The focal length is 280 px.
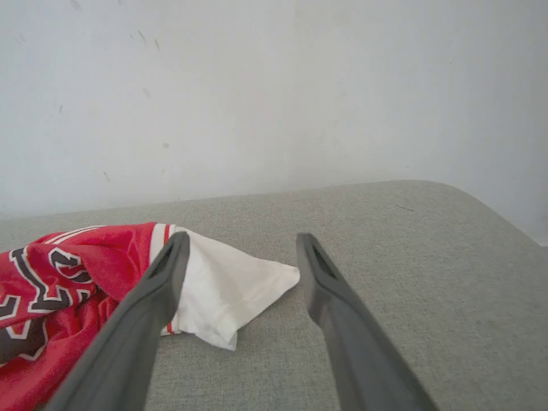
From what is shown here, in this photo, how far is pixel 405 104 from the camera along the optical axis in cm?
48.2

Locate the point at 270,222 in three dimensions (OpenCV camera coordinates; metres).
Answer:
(-0.006, 0.021, 0.335)

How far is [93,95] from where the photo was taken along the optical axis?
41.1cm

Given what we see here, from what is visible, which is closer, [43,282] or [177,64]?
[43,282]

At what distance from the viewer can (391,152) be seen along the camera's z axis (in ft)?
1.733

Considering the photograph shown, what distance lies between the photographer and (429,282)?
25.6 cm

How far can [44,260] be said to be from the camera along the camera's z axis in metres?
0.185

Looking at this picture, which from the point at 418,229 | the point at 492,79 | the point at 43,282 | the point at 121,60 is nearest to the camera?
the point at 43,282

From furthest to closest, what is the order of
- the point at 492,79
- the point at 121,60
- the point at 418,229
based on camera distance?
the point at 492,79 > the point at 121,60 > the point at 418,229

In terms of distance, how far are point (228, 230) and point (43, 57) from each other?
38.4 centimetres

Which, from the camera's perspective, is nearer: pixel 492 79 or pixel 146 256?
pixel 146 256

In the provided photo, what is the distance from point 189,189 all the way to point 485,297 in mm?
450

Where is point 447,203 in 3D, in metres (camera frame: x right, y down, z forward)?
(0.222, -0.002, 0.384)

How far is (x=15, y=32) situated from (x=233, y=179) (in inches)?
15.46

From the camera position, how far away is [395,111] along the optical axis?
0.487m

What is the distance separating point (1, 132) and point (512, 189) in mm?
965

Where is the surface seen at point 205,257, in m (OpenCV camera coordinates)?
(-0.053, 0.039, 0.210)

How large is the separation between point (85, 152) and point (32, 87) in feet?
0.401

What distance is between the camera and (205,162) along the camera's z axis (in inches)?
19.61

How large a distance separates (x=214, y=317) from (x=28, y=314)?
0.411ft

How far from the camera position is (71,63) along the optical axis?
0.382 m

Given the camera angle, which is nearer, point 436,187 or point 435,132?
point 436,187

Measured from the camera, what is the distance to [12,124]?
16.43 inches
